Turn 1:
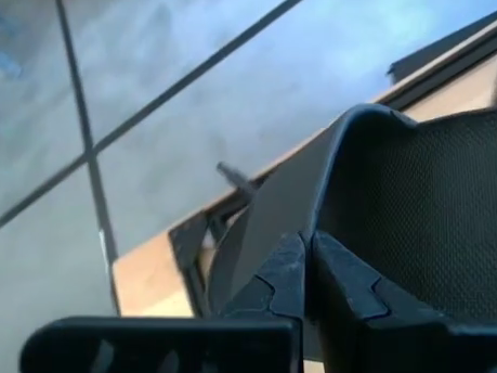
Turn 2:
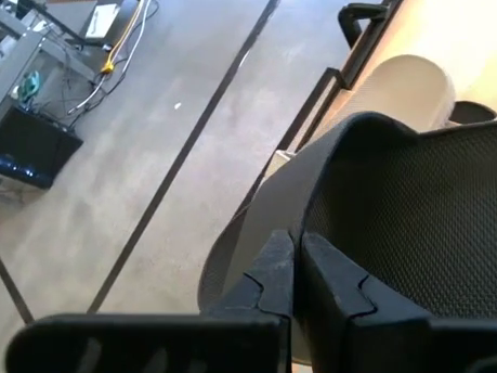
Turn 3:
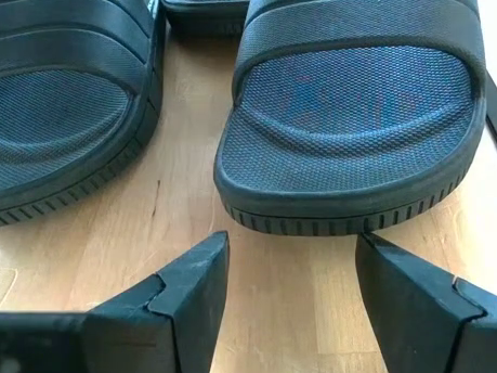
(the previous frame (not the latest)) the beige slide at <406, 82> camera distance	0.3 m
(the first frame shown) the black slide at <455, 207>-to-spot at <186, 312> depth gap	0.3 m
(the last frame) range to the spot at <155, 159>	0.2 m
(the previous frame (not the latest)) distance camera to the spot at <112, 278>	1.9 m
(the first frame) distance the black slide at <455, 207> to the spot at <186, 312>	0.4 m
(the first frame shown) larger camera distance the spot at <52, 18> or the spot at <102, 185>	The spot at <52, 18>
